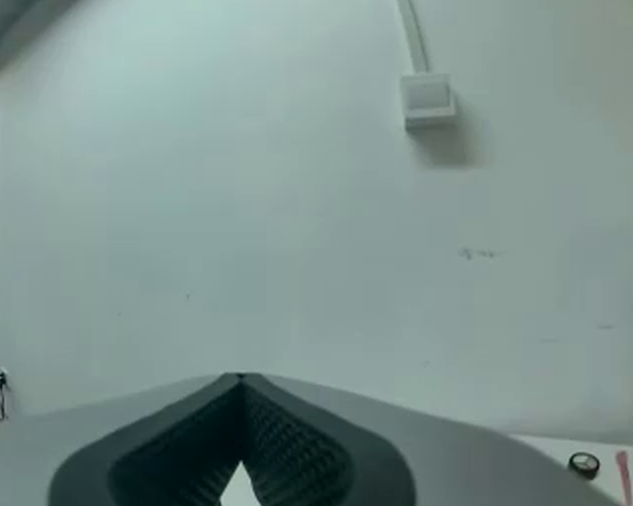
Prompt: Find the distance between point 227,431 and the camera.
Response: ~9.6cm.

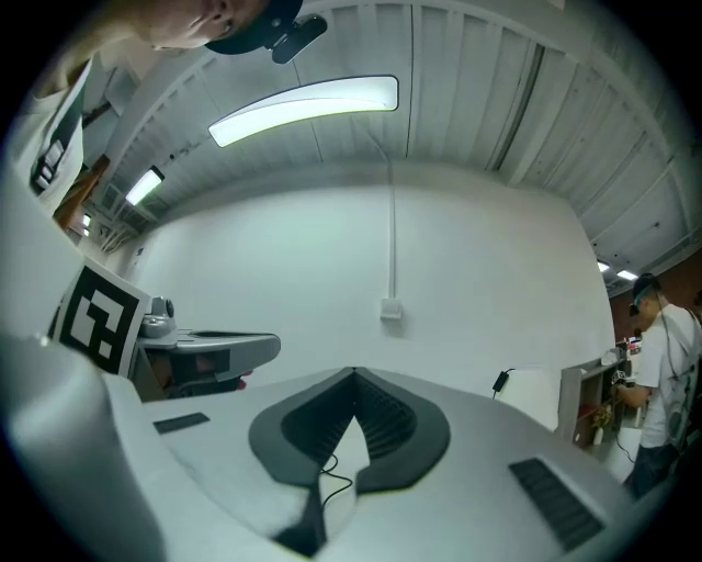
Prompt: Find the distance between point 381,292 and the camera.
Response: ~74.2cm.

